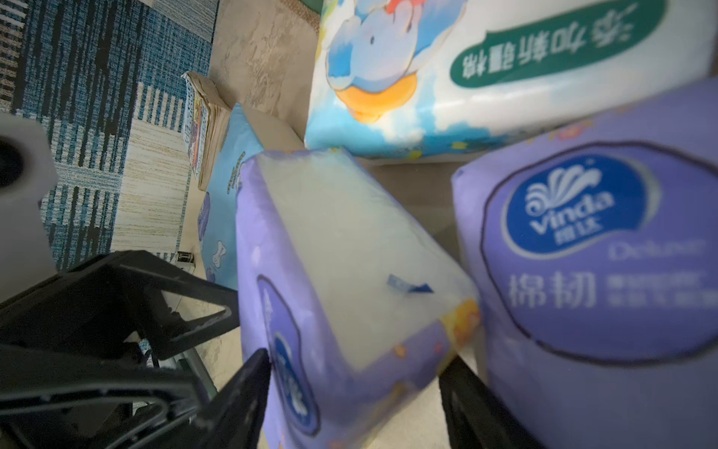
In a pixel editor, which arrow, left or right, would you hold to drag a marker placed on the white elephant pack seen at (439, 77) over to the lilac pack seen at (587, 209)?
Right.

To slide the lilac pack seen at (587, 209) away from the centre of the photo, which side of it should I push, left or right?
Left.

